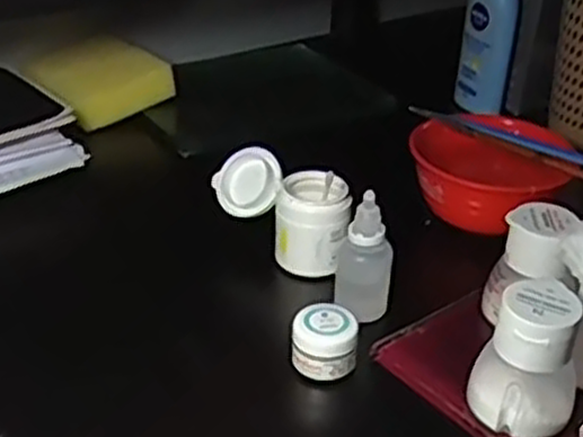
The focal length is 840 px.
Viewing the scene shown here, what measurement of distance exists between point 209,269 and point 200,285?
1.2 cm

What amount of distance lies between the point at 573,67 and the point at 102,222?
36.2 centimetres

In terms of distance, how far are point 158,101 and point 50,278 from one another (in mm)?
182

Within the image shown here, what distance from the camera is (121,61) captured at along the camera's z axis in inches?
27.22

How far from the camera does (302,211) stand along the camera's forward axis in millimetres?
486

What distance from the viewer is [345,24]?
0.858 metres

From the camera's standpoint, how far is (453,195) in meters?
0.520

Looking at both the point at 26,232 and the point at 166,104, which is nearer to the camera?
the point at 26,232

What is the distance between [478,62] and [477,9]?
0.141 feet

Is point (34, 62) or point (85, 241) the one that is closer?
point (85, 241)

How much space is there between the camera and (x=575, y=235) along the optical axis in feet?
1.290

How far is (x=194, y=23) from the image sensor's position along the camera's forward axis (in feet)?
2.480

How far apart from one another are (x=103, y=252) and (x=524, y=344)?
313 mm

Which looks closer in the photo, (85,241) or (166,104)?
(85,241)

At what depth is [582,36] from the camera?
0.606 m

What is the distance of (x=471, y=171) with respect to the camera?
585 millimetres

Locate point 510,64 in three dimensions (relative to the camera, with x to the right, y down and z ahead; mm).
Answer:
(184, -130, 696)

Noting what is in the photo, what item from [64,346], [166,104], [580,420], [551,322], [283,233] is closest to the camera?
[551,322]

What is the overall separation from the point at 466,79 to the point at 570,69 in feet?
0.345

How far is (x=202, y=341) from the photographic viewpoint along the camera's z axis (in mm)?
565

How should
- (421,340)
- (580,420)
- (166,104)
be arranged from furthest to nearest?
1. (166,104)
2. (421,340)
3. (580,420)

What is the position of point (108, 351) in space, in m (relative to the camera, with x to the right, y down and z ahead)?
(-0.118, 0.087, 0.555)

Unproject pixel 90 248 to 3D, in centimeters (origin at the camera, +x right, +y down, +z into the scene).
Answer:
(-13.1, 2.0, 56.7)
